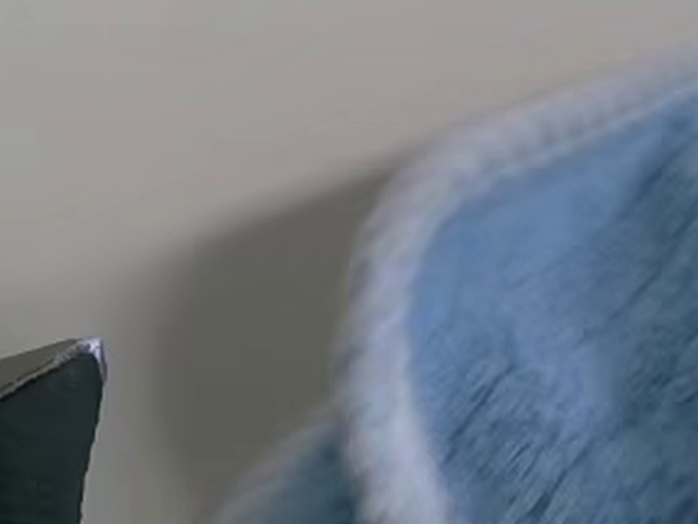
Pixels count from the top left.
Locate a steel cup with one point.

Not found.

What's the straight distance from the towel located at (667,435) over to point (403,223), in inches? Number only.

1.4

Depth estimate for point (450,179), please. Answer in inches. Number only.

4.5

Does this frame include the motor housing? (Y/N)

N.

